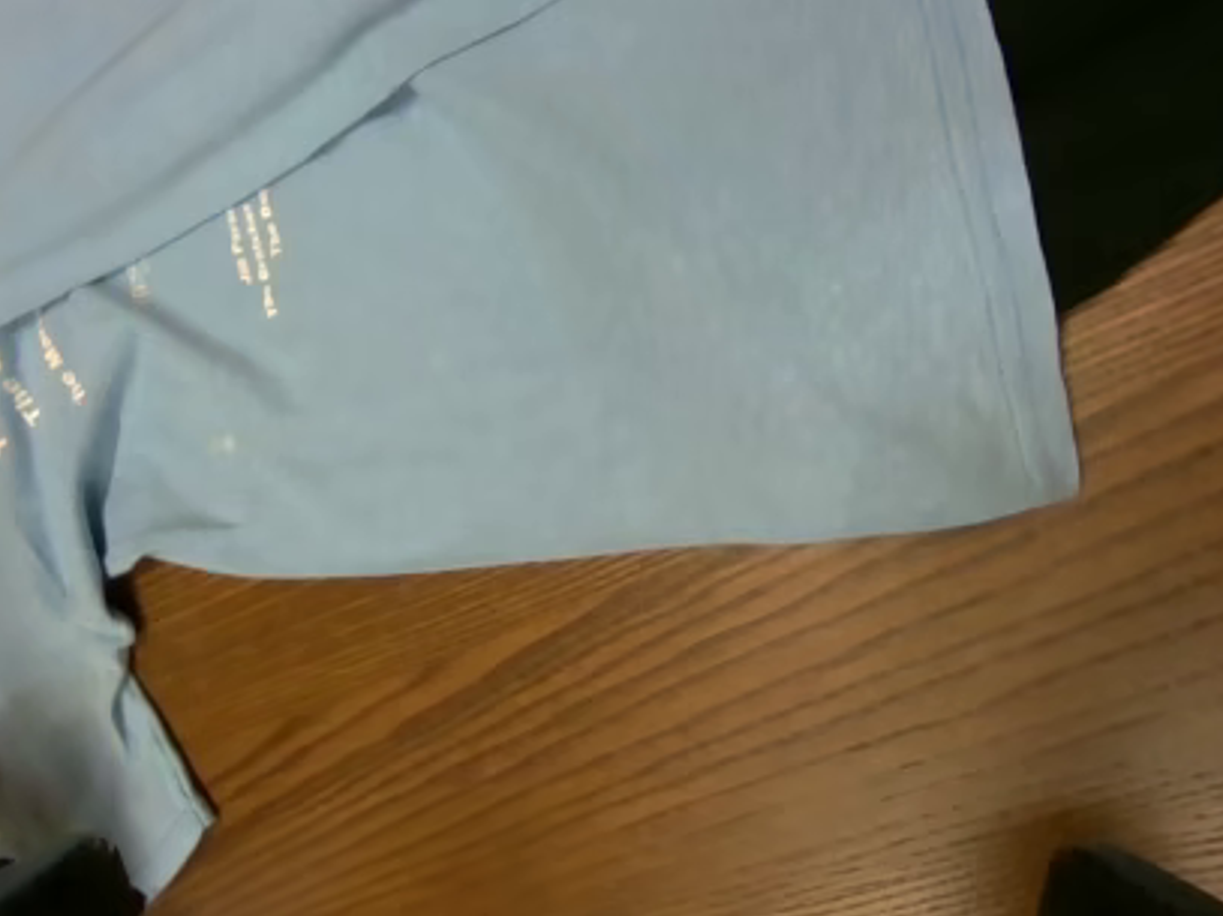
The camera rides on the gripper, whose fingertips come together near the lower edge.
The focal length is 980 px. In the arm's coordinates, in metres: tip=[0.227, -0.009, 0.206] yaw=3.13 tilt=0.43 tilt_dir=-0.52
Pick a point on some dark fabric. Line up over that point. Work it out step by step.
Dark fabric: at (1170, 85)
Going straight down, the gripper lands at: (853, 502)
Error right in the picture ≈ 0.068 m
Error up in the picture ≈ 0.108 m
Picture right, in the arm's axes = (cos(yaw), sin(yaw)) = (cos(3.13), sin(3.13)) = (-1.000, 0.012)
Picture up, in the arm's axes = (-sin(yaw), cos(yaw)) = (-0.012, -1.000)
Move = error right · picture right + error up · picture up = 0.068 · (-1.000, 0.012) + 0.108 · (-0.012, -1.000) = (-0.069, -0.107) m
New position = tip + move = (0.227, -0.009) + (-0.069, -0.107) = (0.158, -0.116) m
Length of the move = √((-0.069)² + (-0.107)²) = 0.127 m
Lined up already (within 0.02 m)? 0.127 ≥ 0.02, so no
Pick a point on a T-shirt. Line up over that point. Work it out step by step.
T-shirt: at (629, 310)
Going straight down, the gripper lands at: (853, 502)
Error right in the picture ≈ -0.073 m
Error up in the picture ≈ 0.055 m
Picture right, in the arm's axes = (cos(yaw), sin(yaw)) = (cos(3.13), sin(3.13)) = (-1.000, 0.012)
Picture up, in the arm's axes = (-sin(yaw), cos(yaw)) = (-0.012, -1.000)
Move = error right · picture right + error up · picture up = -0.073 · (-1.000, 0.012) + 0.055 · (-0.012, -1.000) = (0.072, -0.056) m
New position = tip + move = (0.227, -0.009) + (0.072, -0.056) = (0.299, -0.065) m
Length of the move = √(0.072² + (-0.056)²) = 0.091 m
Lined up already (within 0.02 m)? 0.091 ≥ 0.02, so no
